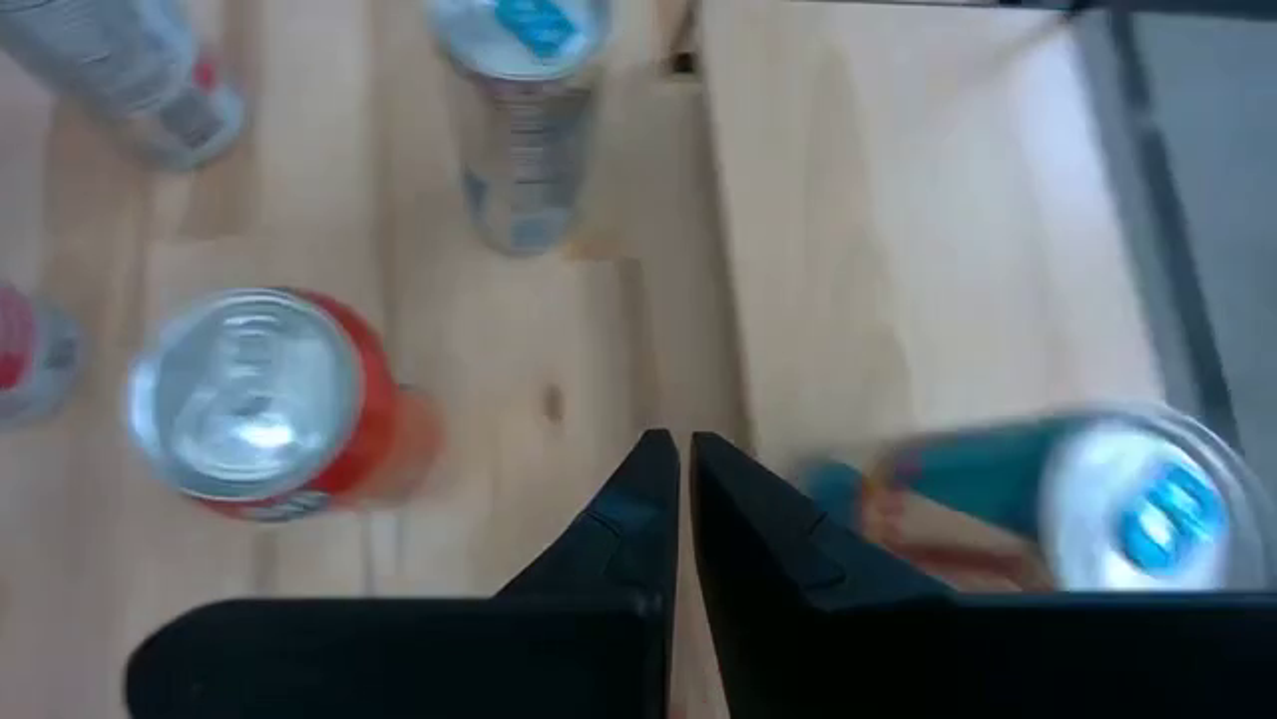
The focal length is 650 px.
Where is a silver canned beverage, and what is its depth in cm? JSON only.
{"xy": [521, 46], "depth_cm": 18.4}
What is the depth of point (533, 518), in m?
0.28
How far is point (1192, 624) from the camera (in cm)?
3.5
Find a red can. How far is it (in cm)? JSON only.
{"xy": [282, 428], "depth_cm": 16.3}
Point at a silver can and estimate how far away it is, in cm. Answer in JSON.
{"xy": [42, 348], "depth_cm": 24.5}
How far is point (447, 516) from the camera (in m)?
0.28
